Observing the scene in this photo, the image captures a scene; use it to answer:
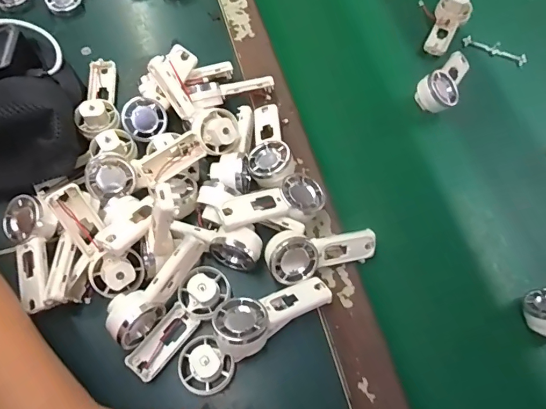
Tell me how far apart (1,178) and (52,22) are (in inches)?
8.37

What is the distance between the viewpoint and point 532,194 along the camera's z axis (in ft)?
1.35

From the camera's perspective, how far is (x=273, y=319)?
304 mm

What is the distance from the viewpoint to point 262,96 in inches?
16.85

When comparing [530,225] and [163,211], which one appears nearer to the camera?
[163,211]

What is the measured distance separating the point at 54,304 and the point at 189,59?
23.8 cm

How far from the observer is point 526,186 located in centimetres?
41.2

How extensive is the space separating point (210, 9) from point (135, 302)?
1.137ft

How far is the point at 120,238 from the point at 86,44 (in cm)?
26.6

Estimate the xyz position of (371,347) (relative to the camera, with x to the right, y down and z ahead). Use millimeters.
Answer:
(76, 111, 324)

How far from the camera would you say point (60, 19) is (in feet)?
1.56

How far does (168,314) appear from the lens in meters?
0.33

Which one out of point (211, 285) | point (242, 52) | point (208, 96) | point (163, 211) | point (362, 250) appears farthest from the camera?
point (242, 52)

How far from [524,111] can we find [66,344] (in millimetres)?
491

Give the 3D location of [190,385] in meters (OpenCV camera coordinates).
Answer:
(-0.059, 0.128, 0.297)

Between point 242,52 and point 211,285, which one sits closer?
point 211,285

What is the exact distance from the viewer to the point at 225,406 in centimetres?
30.6

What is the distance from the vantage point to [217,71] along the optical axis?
0.42 m

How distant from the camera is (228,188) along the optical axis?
0.34 metres

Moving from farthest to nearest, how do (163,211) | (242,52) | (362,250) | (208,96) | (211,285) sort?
(242,52) → (208,96) → (362,250) → (211,285) → (163,211)

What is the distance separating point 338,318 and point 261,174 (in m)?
0.14

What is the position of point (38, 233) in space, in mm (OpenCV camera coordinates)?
(-188, 23, 336)

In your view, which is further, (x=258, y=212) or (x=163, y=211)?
(x=258, y=212)
